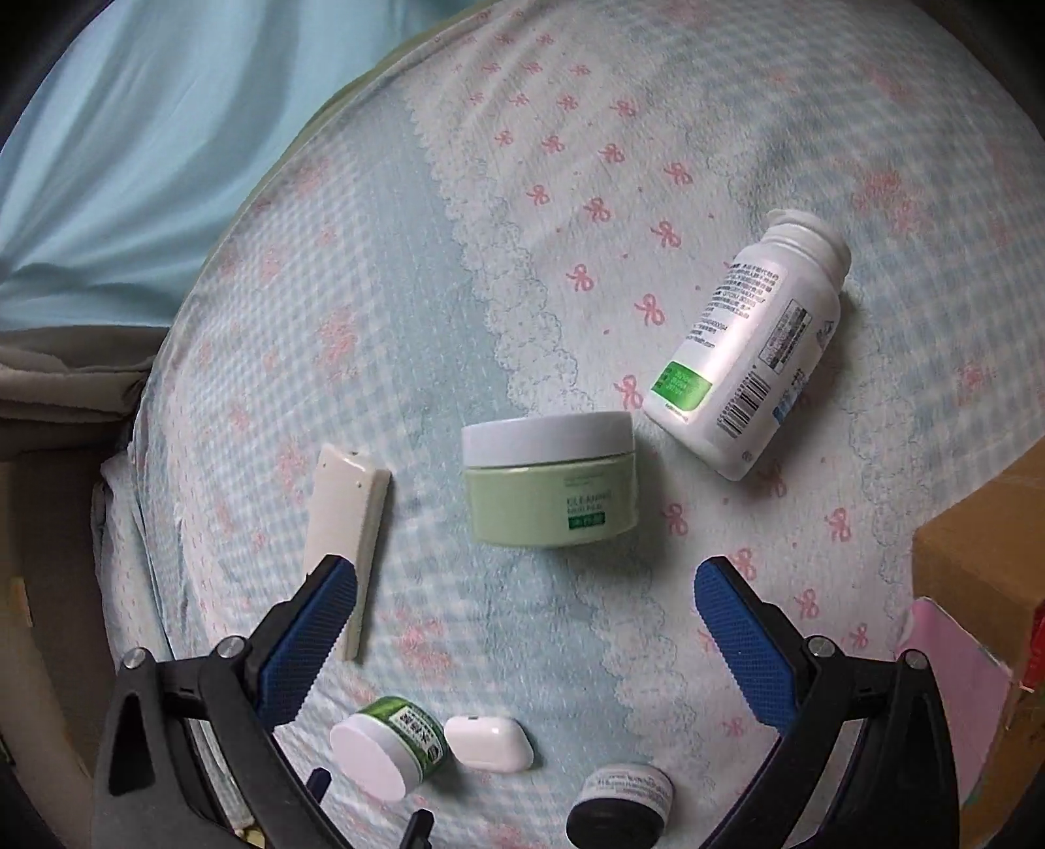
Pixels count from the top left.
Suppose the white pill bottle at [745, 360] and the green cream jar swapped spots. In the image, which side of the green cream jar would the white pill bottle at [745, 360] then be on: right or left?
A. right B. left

B

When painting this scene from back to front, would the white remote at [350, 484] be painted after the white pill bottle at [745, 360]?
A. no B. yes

A

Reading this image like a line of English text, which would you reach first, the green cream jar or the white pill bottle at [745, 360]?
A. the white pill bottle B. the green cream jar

B

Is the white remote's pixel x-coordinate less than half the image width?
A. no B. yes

B

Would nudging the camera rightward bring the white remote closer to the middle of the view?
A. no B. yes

A

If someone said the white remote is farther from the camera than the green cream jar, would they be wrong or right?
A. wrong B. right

B

